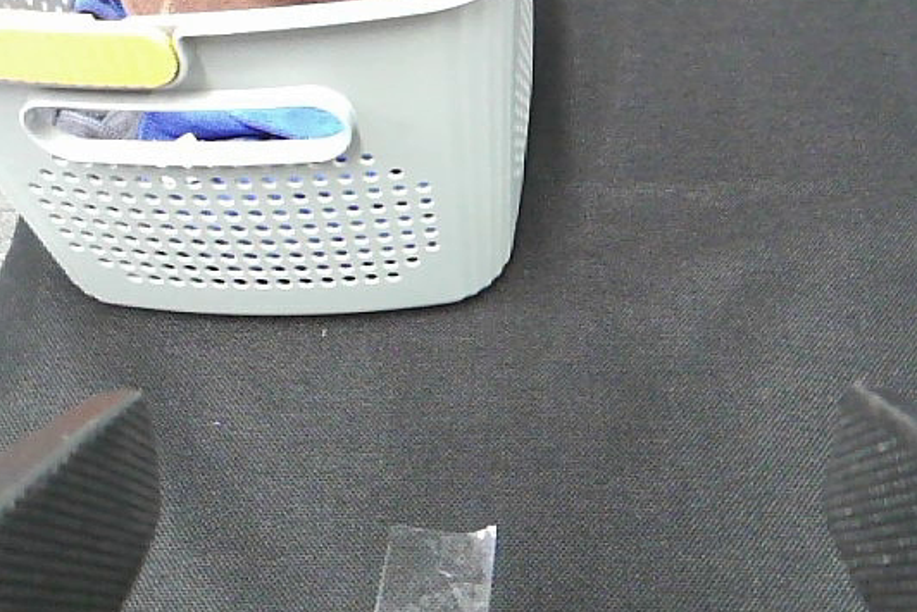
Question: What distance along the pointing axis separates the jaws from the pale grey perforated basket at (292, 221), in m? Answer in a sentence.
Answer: Along the tool axis, the pale grey perforated basket at (292, 221) sits beyond the tool tip by 0.232 meters.

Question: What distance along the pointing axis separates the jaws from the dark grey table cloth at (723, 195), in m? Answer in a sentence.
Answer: Along the tool axis, the dark grey table cloth at (723, 195) sits beyond the tool tip by 0.338 meters.

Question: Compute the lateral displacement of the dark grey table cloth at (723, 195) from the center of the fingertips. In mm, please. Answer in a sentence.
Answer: The lateral offset of the dark grey table cloth at (723, 195) from the gripper fingertips is 130 millimeters right.

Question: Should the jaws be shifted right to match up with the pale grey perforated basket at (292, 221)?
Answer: No

